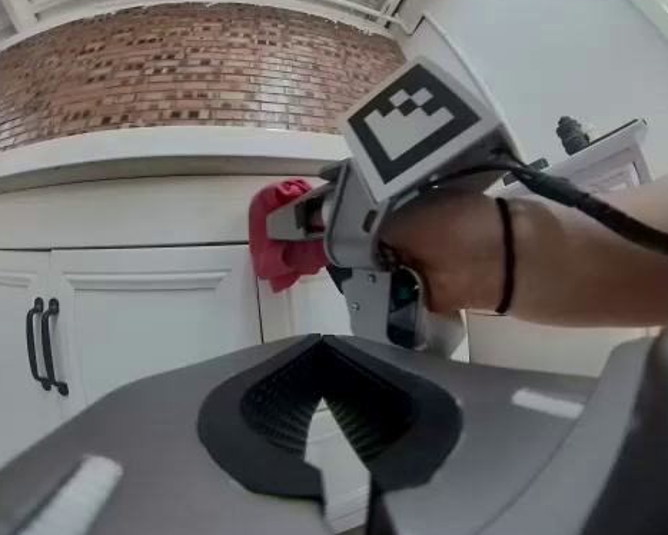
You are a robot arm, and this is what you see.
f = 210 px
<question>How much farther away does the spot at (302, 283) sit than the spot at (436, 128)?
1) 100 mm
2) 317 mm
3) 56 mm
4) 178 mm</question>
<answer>4</answer>
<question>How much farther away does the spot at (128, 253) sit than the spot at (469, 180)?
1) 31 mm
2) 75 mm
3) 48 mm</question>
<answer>2</answer>
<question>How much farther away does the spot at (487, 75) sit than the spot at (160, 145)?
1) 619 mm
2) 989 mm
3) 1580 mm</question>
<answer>1</answer>
